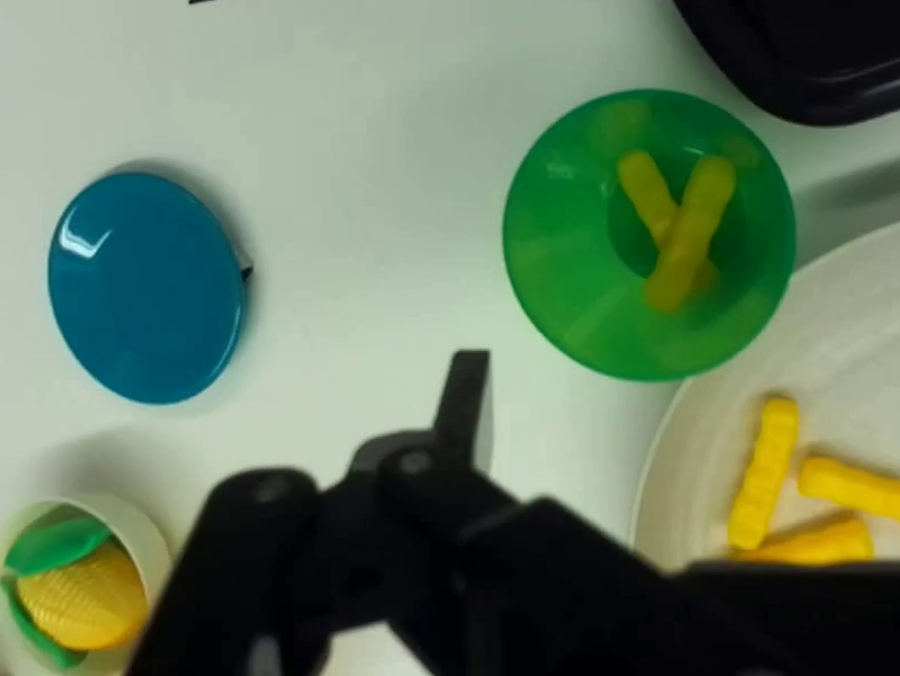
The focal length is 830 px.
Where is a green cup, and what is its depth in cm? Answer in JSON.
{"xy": [548, 282], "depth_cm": 24.7}
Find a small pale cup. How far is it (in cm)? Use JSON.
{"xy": [148, 528], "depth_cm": 35.2}
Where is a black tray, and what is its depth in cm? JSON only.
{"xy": [817, 78], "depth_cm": 24.8}
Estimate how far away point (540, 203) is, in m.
0.245
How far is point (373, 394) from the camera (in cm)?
33.4
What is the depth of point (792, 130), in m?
0.278
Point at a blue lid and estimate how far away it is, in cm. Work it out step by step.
Location: (148, 287)
Edges: (65, 207), (225, 367)
Size in the image = √((225 - 65)² + (367 - 207)²) = 226 px
True size ≈ 9.8 cm
Distance = focal length × true size / size in the image = 830 × 9.8 / 226 = 36.0 cm
